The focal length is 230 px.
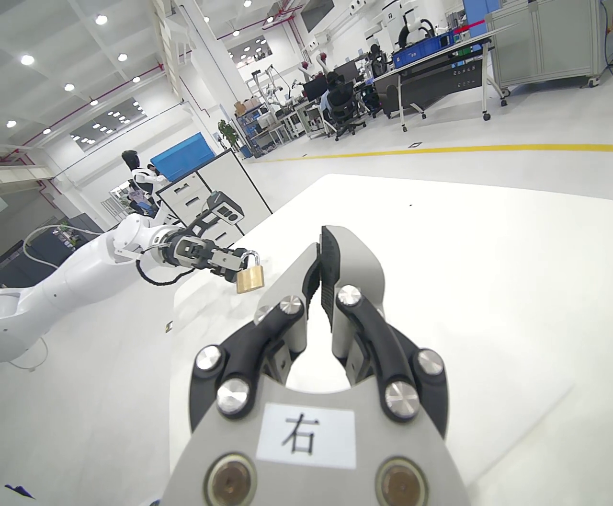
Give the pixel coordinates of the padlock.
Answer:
(249, 279)

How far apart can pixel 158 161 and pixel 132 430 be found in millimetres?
1867

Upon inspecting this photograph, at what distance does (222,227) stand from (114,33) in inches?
194.16

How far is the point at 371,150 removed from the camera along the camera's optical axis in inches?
119.18

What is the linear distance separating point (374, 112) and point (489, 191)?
521.4 centimetres

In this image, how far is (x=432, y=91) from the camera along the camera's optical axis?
98.27 inches

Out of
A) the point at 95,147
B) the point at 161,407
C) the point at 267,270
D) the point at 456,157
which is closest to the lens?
the point at 267,270

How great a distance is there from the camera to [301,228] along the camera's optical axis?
0.561m

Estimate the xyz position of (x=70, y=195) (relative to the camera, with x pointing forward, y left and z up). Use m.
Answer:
(5.284, 5.911, 1.283)

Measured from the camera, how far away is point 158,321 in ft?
7.400

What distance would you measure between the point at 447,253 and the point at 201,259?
366mm

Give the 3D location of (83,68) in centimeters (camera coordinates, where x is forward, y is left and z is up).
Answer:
(406.5, 453.5, 362.2)

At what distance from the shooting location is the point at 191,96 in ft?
18.834

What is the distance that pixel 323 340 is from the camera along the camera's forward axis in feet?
0.957

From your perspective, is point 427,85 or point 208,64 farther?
point 208,64

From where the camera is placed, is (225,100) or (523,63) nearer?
(523,63)

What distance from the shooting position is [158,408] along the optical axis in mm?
1384

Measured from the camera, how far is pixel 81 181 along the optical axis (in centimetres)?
534.0
